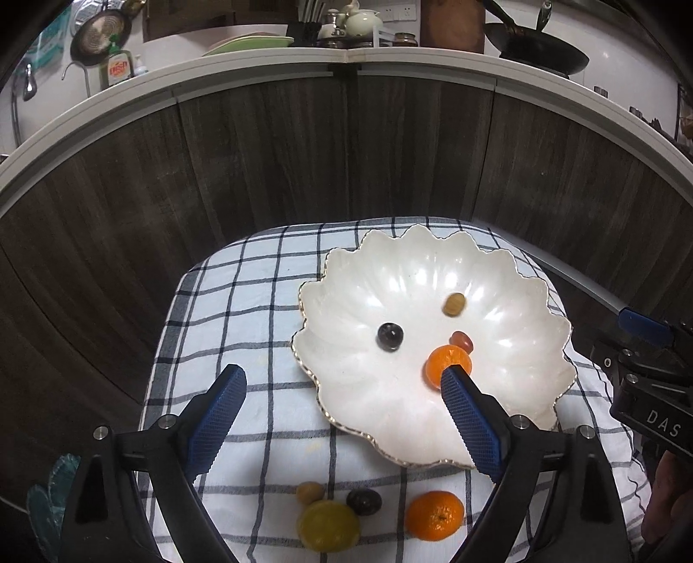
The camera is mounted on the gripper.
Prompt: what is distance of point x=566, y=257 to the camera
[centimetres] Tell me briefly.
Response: Roughly 43.7 centimetres.

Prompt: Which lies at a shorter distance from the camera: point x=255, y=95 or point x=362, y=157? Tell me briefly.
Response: Looks like point x=255, y=95.

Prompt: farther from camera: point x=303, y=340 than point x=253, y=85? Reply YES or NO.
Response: NO.

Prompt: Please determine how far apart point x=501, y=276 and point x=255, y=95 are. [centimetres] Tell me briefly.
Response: Somewhere around 54.2 centimetres.

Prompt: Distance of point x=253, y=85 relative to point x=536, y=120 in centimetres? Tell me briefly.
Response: My estimate is 55.7 centimetres.

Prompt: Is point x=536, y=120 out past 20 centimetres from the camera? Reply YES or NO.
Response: YES.

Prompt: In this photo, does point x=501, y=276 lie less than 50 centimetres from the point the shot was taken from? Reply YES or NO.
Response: YES.

